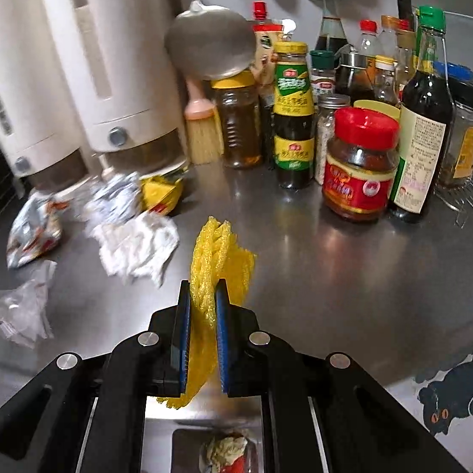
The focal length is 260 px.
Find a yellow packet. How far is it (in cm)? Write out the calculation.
Position in the image: (162, 192)
Endpoints: (142, 193), (179, 198)
Apparent size = sqrt((179 - 142)**2 + (198 - 193)**2) = 37 px
Physical size ~ 4.4 cm
Distance = focal length * physical size / apparent size = 260 * 4.4 / 37 = 30.9 cm
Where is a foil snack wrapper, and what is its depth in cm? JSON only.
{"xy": [34, 230], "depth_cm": 28.3}
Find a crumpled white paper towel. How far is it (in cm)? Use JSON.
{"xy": [137, 247], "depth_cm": 26.2}
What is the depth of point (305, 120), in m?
0.264
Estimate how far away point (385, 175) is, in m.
0.207
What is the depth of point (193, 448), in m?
0.129
